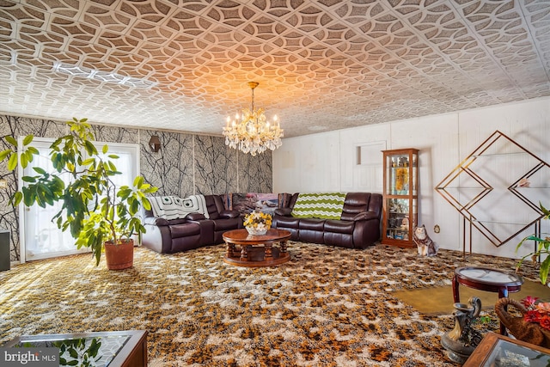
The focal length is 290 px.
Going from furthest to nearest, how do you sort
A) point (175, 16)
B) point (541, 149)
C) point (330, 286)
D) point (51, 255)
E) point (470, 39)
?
1. point (51, 255)
2. point (541, 149)
3. point (330, 286)
4. point (470, 39)
5. point (175, 16)

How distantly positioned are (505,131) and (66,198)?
568 centimetres

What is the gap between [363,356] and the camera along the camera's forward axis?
1.96 metres

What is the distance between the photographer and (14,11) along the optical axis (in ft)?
6.00

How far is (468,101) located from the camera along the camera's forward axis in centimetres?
427

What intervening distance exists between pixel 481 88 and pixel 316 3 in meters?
2.97

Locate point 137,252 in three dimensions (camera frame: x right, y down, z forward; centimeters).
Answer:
(-249, 125, 519)

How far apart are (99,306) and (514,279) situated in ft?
12.1

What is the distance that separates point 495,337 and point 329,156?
17.8ft

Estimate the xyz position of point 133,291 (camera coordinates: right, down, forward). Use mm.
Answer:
(-1588, 1217, 3205)

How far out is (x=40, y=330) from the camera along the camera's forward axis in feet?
7.86

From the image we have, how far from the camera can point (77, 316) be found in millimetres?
2631

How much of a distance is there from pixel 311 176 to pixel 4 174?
5.80 metres

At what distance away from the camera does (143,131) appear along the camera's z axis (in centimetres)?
586

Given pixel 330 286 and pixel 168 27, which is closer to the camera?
pixel 168 27

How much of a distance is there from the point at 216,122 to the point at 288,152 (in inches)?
105

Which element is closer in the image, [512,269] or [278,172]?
[512,269]

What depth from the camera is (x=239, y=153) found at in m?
7.30

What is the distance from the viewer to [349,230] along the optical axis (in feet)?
16.7

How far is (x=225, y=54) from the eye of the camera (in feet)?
8.32

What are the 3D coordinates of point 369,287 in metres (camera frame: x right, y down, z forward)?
(1.07, 1.17, 3.21)

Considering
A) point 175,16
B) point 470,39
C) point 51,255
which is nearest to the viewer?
point 175,16

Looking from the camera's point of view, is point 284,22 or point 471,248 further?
point 471,248
